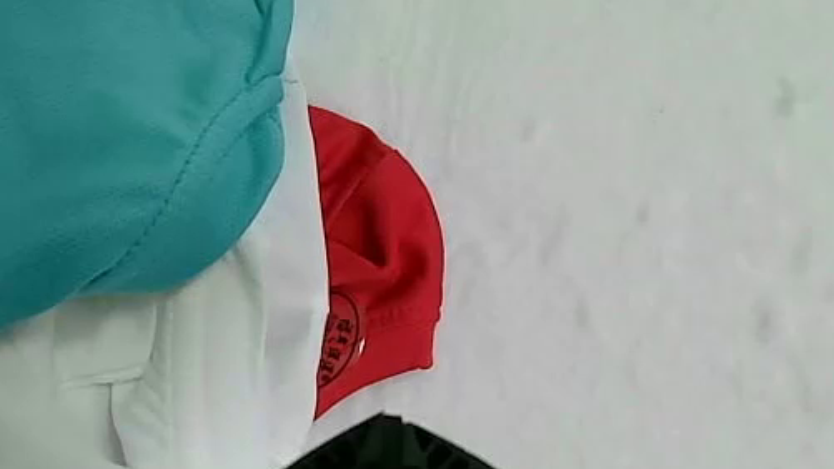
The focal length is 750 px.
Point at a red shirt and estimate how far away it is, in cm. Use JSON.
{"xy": [392, 266], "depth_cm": 22.5}
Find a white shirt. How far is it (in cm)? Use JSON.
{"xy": [175, 385], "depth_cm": 20.4}
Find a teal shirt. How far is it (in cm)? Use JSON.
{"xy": [75, 118], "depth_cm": 17.2}
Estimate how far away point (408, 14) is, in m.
0.25
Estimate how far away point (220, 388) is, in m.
0.21
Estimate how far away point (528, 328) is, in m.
0.24
